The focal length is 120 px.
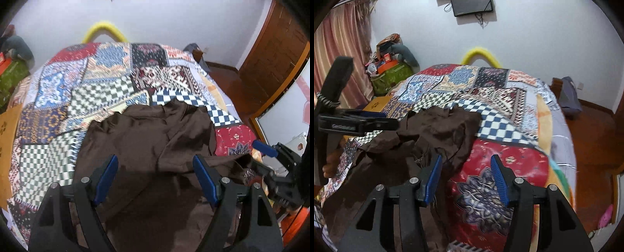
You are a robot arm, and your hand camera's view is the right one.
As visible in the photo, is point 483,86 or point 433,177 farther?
point 483,86

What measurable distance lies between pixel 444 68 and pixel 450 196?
651 mm

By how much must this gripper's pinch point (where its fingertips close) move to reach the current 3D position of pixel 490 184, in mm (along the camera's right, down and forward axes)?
(37, 46, 34)

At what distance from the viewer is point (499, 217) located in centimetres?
11.5

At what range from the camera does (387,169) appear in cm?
19.9

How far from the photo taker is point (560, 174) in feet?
0.490

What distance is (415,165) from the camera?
0.186m

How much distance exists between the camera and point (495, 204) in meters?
0.131

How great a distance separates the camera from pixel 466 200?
14.0 centimetres

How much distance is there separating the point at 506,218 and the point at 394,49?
1.748 m

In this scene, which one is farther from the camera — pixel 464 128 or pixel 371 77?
pixel 371 77

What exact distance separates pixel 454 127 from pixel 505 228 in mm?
189

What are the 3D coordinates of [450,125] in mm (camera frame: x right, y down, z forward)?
(-30, -7, 233)

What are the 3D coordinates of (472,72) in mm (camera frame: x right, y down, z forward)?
(32, -273, 532)

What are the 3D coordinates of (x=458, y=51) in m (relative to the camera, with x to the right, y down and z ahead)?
(-0.080, -0.877, 1.138)

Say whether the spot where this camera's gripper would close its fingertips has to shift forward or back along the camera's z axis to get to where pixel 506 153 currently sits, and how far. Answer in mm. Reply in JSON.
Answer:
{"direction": "forward", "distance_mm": 52}

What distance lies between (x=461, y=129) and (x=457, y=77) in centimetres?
41.0

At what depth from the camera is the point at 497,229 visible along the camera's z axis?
0.348 feet

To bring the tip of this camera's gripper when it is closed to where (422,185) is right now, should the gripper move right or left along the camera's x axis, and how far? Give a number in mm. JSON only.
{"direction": "left", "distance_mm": 31}

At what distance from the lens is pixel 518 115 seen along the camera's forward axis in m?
0.322

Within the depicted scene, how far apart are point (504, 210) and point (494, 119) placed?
0.538 ft

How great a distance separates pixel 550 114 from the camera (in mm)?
305

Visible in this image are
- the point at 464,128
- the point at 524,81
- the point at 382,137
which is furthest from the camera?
the point at 524,81

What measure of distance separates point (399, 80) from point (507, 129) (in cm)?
158.2

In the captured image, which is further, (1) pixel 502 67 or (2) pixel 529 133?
(1) pixel 502 67

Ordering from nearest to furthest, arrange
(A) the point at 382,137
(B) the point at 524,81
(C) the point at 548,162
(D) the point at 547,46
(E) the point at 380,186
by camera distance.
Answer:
(E) the point at 380,186
(C) the point at 548,162
(A) the point at 382,137
(B) the point at 524,81
(D) the point at 547,46

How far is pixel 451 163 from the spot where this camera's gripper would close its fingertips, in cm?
5.8
